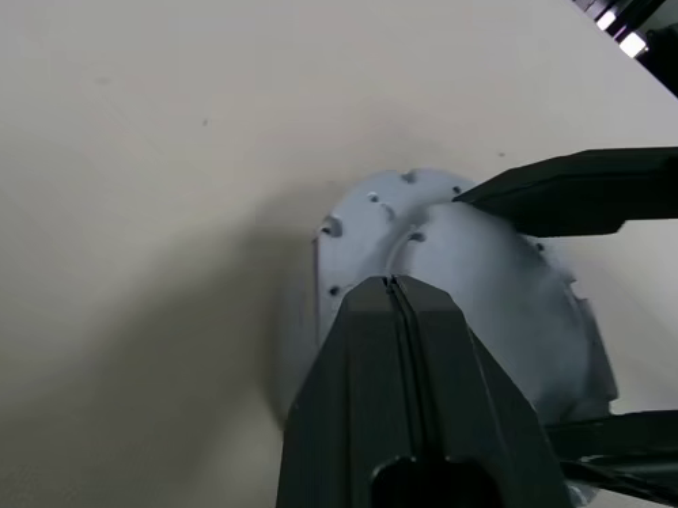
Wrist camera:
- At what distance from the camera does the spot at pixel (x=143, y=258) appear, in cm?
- ~13.5 centimeters
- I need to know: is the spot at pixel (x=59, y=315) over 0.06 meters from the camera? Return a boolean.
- True
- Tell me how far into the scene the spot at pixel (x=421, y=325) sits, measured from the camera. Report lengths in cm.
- ~7.2 centimeters
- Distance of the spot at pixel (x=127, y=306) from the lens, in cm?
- ~12.6 centimeters
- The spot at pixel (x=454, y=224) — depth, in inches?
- ~5.5 inches
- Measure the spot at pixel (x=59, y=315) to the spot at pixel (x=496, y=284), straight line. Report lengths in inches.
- ~4.1 inches
